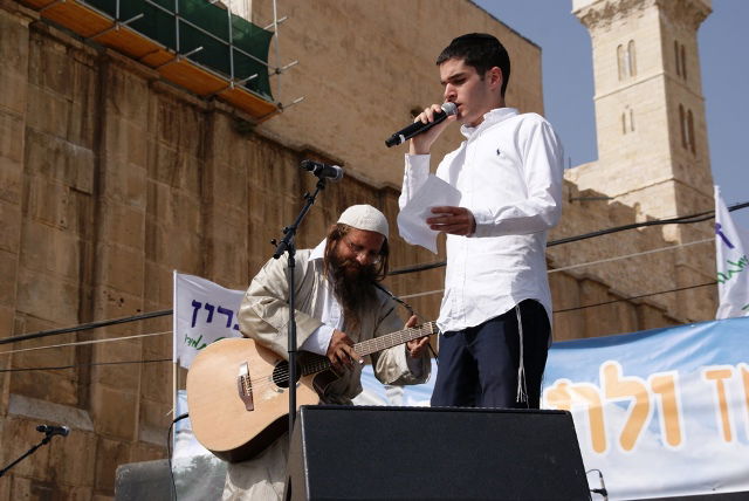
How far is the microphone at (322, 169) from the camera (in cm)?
459.1
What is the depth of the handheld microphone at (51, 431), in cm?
631.1
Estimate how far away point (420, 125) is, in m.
4.258
